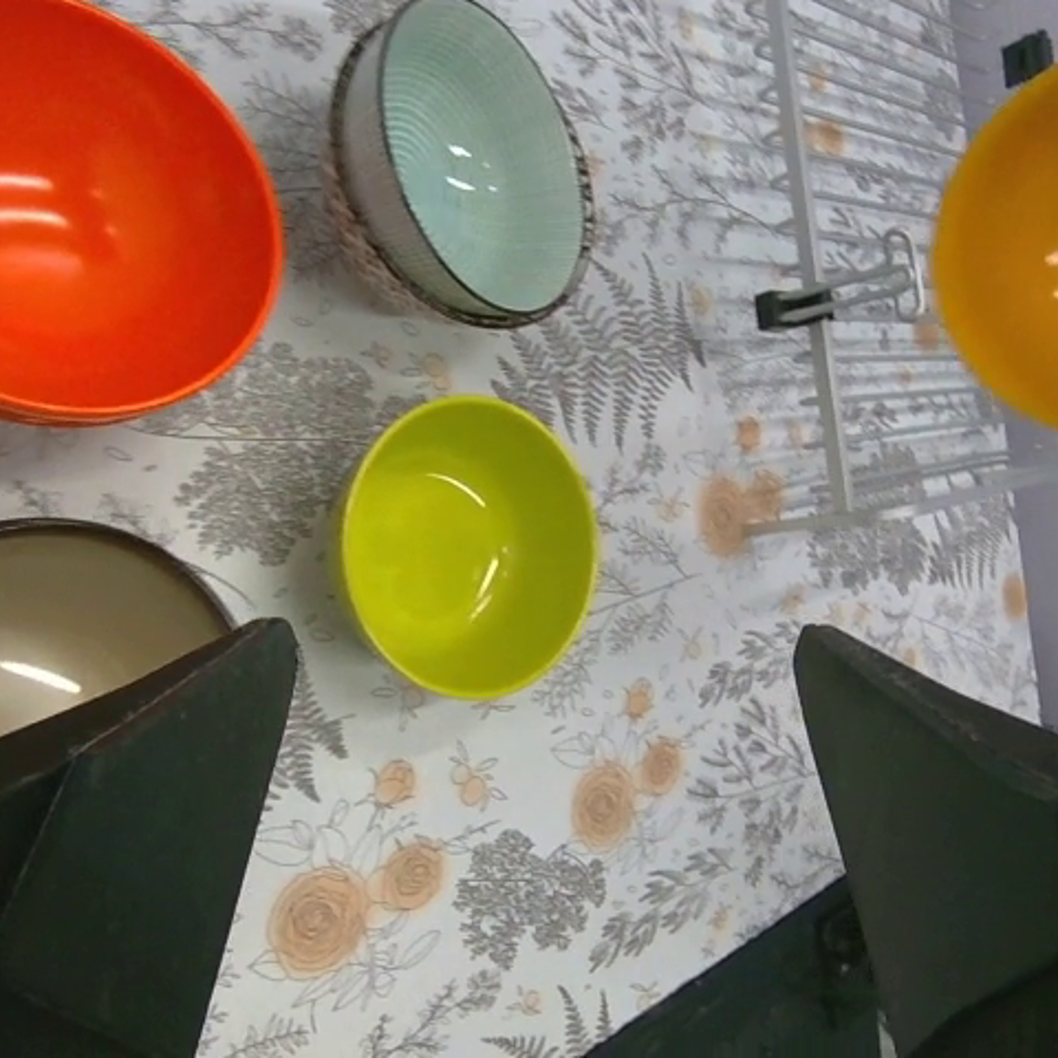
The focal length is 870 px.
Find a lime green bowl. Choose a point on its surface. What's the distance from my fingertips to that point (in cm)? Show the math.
Where the fingertips would meet: at (543, 642), depth ≈ 14.9 cm
Lime green bowl: at (463, 556), depth ≈ 36.9 cm
Ahead = object depth − fingertip depth = 36.9 − 14.9 = 22.0 cm
Right of the fingertips ≈ -3.6 cm
Down from the fingertips ≈ -1.0 cm
Straight-line distance = √(ahead² + right² + down²) = √(22.0² + (-3.6)² + (-1.0)²) = 22.3 cm
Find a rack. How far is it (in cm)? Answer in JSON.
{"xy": [893, 78], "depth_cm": 63.6}
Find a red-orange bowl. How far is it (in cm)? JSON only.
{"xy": [71, 214], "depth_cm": 24.3}
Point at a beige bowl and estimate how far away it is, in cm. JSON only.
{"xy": [7, 622], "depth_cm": 22.9}
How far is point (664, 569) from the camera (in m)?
0.46
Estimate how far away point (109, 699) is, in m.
0.10
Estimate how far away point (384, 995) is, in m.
0.34
